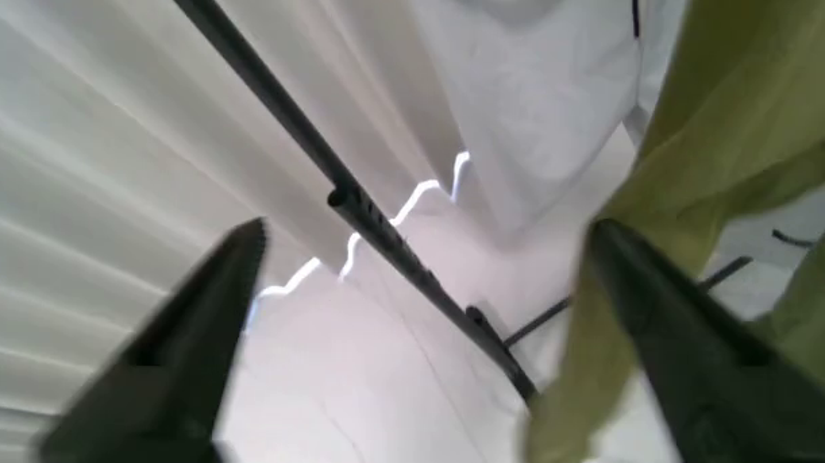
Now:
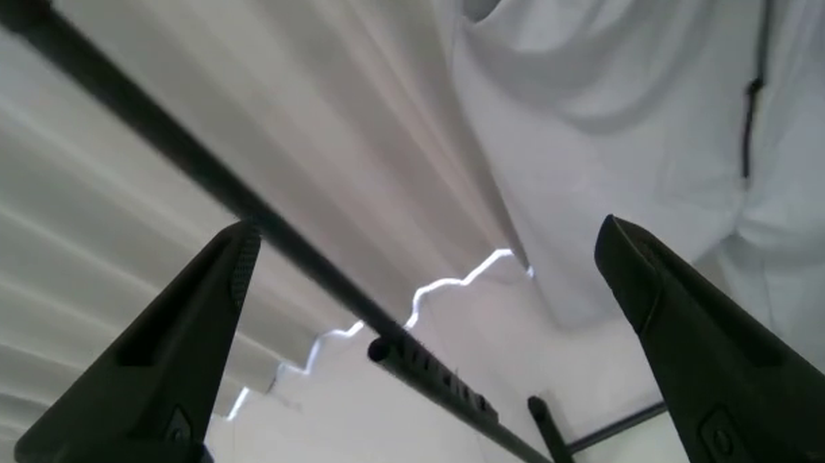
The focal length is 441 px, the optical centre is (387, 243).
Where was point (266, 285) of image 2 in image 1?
[199, 235]
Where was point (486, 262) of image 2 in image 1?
[414, 197]
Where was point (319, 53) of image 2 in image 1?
out of view
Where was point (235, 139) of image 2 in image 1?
[152, 72]
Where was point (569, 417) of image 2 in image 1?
[503, 319]
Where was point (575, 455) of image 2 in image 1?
[512, 348]
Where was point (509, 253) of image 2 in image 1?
[435, 183]
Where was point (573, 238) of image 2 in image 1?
[495, 115]
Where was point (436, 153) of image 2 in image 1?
[359, 85]
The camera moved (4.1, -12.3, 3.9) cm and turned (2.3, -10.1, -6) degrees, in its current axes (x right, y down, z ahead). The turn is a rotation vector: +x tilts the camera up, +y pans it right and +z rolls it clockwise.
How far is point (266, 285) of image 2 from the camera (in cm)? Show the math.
Same point in image 1: (199, 235)
Lens distortion: small
With the camera's turn undone = (199, 235) rotated by (-2.3, 10.1, 6) degrees = (286, 238)
Shift in y = 238 − 285 = -47 px
Pixels from centre = 238 − 243 = -5 px
Depth = (focal length × move down − pixels from centre × move ahead) ÷ shift = (441 × (-12.3) − (-5) × 3.9) ÷ (-47) = (-5424.3 − (-19.5)) ÷ (-47) = -5404.8 ÷ (-47) = 115.0 cm
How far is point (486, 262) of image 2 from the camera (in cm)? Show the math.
Same point in image 1: (414, 197)
Lens distortion: small
With the camera's turn undone = (414, 197) rotated by (-2.3, 10.1, 6) degrees = (497, 221)
Shift in y = 221 − 262 = -41 px
Pixels from centre = 221 − 243 = -22 px
Depth = (focal length × move down − pixels from centre × move ahead) ÷ shift = (441 × (-12.3) − (-22) × 3.9) ÷ (-41) = (-5424.3 − (-85.8)) ÷ (-41) = -5338.5 ÷ (-41) = 130.2 cm
